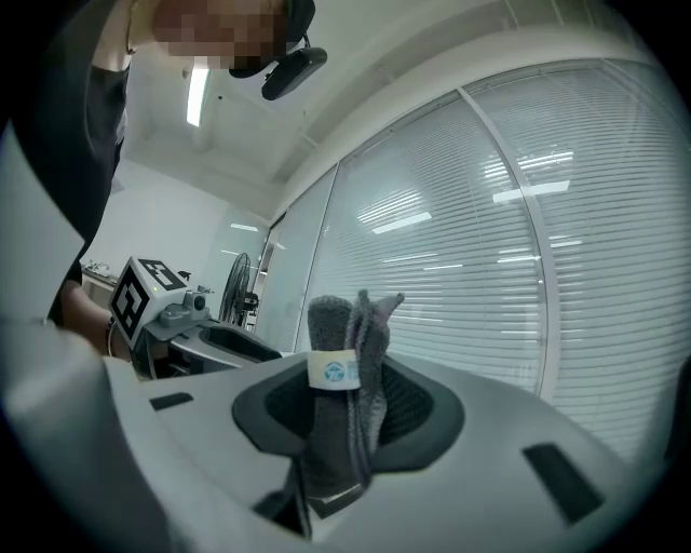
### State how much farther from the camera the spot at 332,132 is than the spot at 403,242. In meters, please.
1.1

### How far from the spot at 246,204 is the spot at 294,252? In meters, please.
1.7

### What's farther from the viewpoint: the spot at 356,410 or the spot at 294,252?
spot at 294,252

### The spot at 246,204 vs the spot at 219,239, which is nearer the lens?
spot at 219,239

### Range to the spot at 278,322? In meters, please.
1.2

